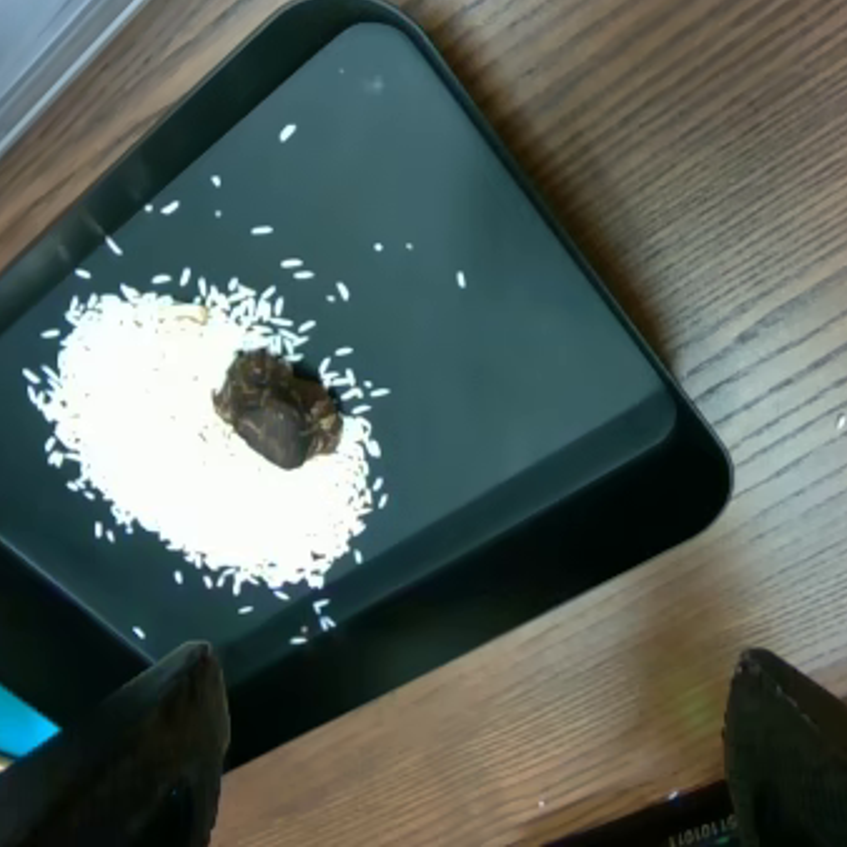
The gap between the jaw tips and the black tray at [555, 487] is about 200 millimetres.
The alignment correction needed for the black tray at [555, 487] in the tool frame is 29 millimetres to the right and 81 millimetres down.
